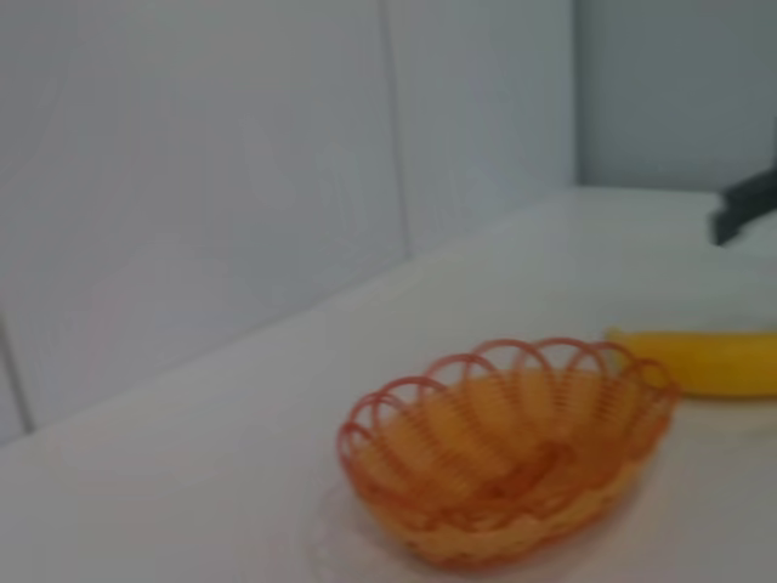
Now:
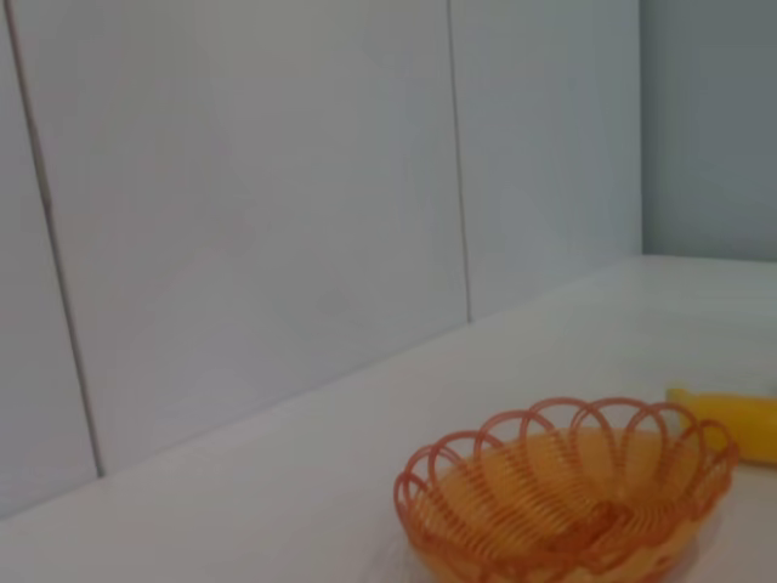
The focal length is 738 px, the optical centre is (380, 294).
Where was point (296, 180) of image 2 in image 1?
[225, 114]
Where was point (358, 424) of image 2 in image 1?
[299, 369]
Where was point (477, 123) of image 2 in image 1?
[414, 52]
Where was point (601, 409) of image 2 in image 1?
[542, 350]
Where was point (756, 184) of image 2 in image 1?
[689, 115]
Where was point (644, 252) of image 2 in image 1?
[577, 182]
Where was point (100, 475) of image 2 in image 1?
[27, 430]
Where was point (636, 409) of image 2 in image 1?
[576, 349]
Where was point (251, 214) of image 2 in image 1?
[177, 151]
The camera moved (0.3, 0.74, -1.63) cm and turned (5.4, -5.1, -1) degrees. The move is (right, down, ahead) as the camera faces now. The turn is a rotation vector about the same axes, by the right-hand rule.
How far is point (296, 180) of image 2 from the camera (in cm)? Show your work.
In image 1: (225, 114)
Lens distortion: small
Corrected for the turn = (225, 114) rotated by (-5.4, 5.1, 1) degrees = (297, 186)
Shift in y = 186 - 180 = 6 px, too small to triangulate
Depth by eye ≈ 58.0 cm
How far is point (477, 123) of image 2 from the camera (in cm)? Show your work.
In image 1: (414, 52)
Lens distortion: small
Corrected for the turn = (414, 52) rotated by (-5.4, 5.1, 1) degrees = (482, 127)
Shift in x = 482 - 477 = 5 px, too small to triangulate
Depth by eye ≈ 72.6 cm
